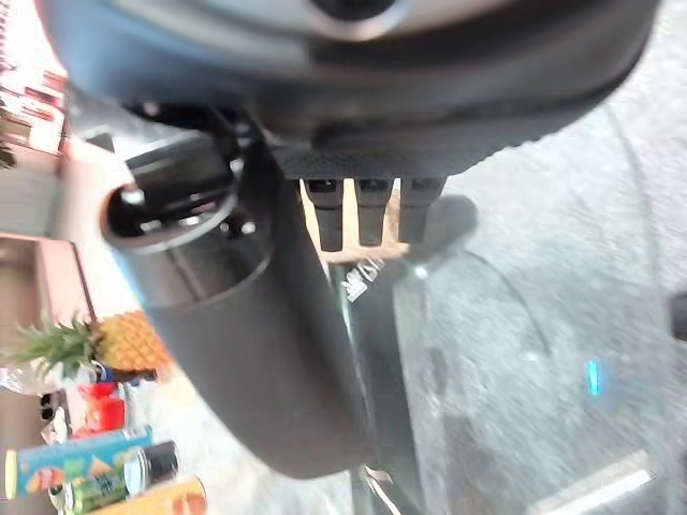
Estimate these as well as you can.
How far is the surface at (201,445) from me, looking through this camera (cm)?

49.7

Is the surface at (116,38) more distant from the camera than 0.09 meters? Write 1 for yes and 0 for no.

0

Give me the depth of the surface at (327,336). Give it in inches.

2.8

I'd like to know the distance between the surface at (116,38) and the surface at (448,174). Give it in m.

0.064

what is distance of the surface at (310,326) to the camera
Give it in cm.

6.6

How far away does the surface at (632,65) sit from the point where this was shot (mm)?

50

